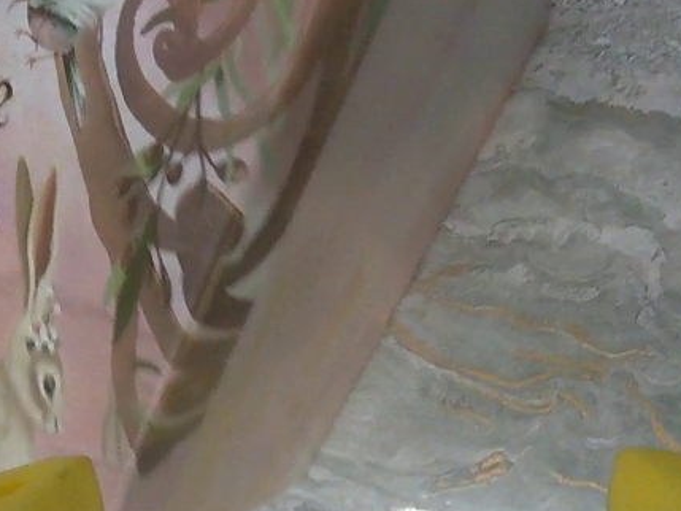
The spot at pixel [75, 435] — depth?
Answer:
Approximately 120 millimeters.
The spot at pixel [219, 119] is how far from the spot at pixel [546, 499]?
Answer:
Approximately 124 millimeters.
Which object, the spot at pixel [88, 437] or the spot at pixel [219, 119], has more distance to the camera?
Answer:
The spot at pixel [88, 437].
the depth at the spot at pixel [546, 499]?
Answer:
Approximately 155 millimeters.
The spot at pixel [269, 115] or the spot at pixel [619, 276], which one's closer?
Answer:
The spot at pixel [269, 115].
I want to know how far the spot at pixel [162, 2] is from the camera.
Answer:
Approximately 97 millimeters.
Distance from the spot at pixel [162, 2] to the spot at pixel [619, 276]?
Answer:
Approximately 112 millimeters.
